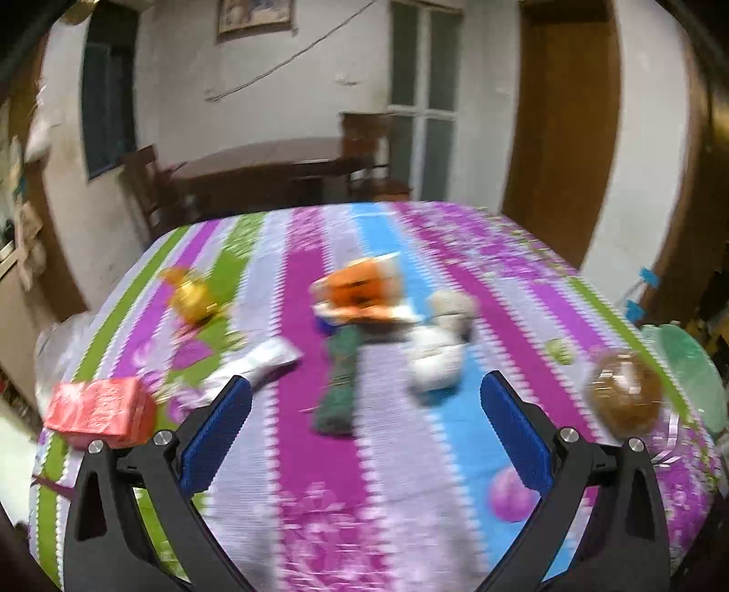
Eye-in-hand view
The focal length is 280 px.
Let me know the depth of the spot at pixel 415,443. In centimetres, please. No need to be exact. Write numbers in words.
seventeen centimetres

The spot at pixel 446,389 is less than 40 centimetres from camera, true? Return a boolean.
true

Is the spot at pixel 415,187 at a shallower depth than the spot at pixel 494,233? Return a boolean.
false

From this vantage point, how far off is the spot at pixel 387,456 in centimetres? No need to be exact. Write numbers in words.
sixteen centimetres

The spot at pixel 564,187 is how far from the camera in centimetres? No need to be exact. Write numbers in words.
one hundred forty-nine centimetres

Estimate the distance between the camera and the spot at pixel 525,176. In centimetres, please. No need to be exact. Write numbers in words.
one hundred eighty centimetres

